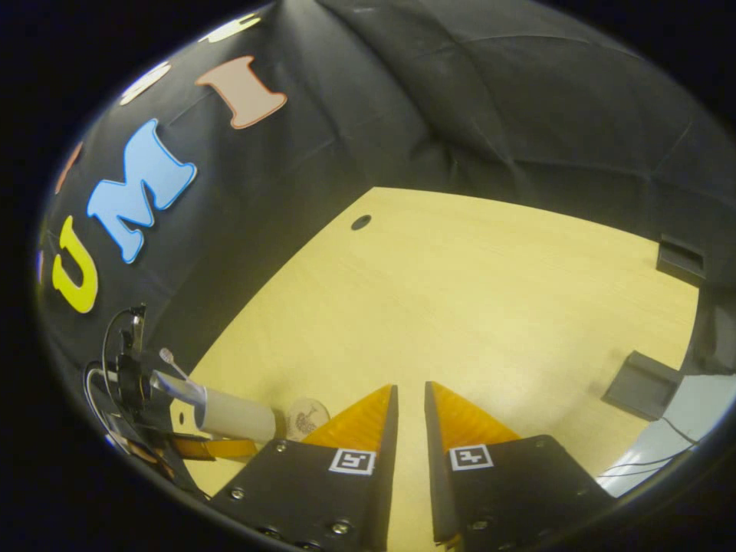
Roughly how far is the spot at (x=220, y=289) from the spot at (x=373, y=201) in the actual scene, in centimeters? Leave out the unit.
50.4

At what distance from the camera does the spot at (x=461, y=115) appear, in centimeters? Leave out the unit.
46.5

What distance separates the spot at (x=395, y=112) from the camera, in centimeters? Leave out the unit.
56.1

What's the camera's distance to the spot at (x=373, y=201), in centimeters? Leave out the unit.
65.3

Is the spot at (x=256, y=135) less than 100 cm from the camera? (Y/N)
Y

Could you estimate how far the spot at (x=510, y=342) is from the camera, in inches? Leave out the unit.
8.5

